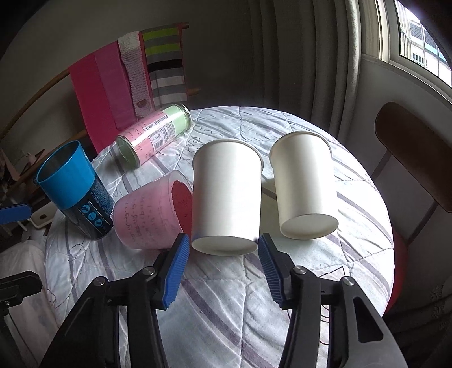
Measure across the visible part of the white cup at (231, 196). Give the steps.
Real span ≈ 5.0 cm
Endpoints: (193, 196), (260, 197)
Span in the image = √((260 − 193)² + (197 − 196)²) = 67 px
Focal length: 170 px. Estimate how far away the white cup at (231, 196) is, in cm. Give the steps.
Depth = focal length × real span ÷ span in the image = 170 × 5.0 ÷ 67 = 12.7 cm
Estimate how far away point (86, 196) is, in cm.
13.8
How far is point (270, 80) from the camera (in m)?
0.87
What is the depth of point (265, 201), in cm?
18.7
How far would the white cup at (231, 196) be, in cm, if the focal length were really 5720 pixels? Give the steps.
Depth = focal length × real span ÷ span in the image = 5720 × 5.0 ÷ 67 = 426.9 cm
